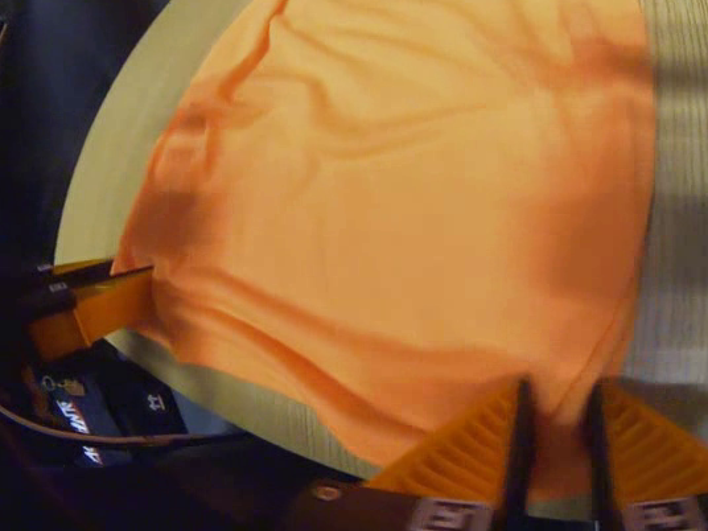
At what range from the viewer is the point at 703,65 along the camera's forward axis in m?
0.11

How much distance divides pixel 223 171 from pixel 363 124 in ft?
0.31

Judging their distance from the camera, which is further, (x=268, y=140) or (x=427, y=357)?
(x=268, y=140)

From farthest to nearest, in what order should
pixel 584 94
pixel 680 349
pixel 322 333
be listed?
pixel 322 333 > pixel 584 94 > pixel 680 349

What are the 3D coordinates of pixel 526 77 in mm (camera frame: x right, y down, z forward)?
(65, -88, 147)

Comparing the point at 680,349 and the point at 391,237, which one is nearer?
the point at 680,349

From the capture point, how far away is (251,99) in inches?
9.25

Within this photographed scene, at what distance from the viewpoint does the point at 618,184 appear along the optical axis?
123 millimetres

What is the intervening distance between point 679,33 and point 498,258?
14.2 centimetres

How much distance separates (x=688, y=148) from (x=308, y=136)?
0.557 ft

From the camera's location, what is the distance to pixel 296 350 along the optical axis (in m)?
0.19

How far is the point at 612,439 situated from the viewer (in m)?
0.09

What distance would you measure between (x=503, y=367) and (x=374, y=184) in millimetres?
96

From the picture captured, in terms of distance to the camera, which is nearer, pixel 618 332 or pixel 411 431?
pixel 618 332

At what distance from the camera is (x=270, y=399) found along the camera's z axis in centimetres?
20.6

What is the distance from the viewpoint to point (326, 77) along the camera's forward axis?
0.671 ft

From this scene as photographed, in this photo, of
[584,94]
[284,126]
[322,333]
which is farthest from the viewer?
[284,126]

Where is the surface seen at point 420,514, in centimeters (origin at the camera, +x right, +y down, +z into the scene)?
(0.6, 6.0, 7.7)

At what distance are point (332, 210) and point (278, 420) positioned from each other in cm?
12.0

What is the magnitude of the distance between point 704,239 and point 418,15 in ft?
0.61

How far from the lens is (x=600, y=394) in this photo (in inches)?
4.44

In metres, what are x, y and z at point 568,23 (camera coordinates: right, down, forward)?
(0.085, -0.125, 0.143)

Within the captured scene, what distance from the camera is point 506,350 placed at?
13.7 centimetres
